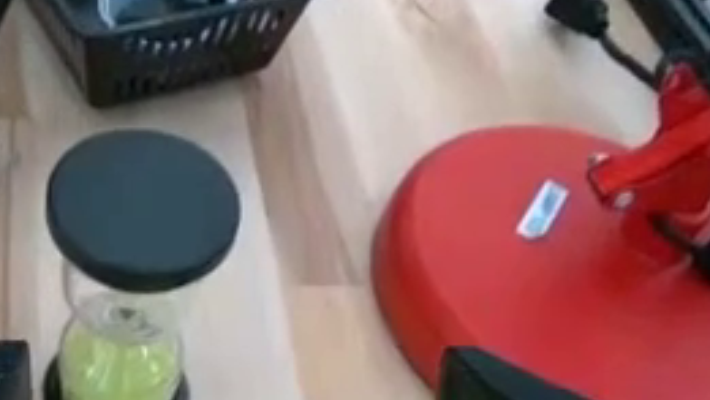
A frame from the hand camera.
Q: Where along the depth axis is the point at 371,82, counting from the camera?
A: Approx. 41.9 centimetres
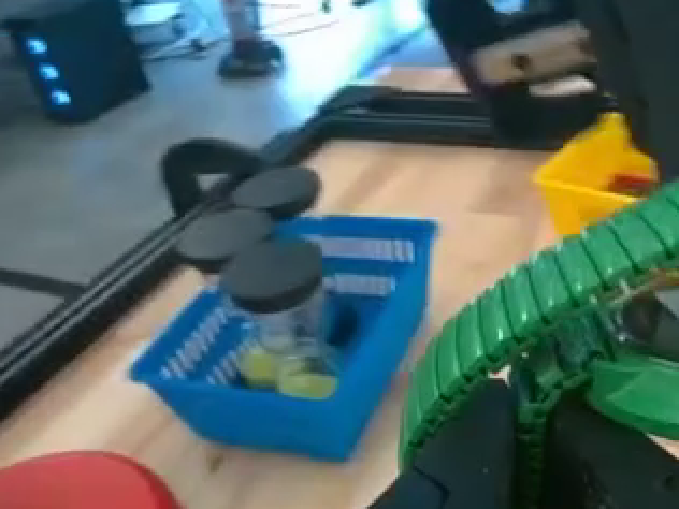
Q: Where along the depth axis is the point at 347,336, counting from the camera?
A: Approx. 41.9 centimetres
